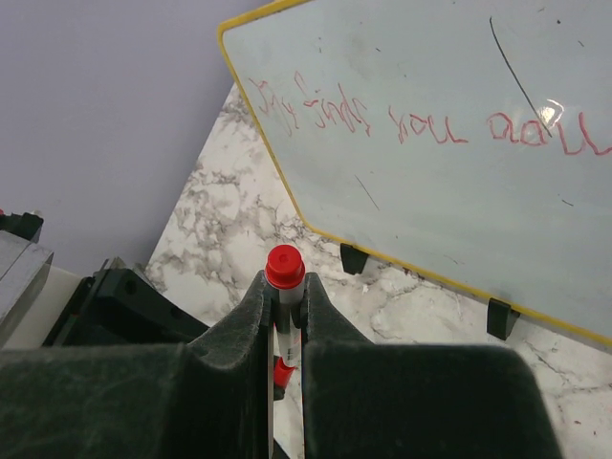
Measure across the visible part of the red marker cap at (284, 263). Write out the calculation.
Actual size ~ 1.3 cm
Edge pixels: (284, 245), (284, 289)
Size in the image = 289 - 245 = 44 px
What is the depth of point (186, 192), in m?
0.696
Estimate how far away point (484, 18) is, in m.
0.148
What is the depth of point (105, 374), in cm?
3.4
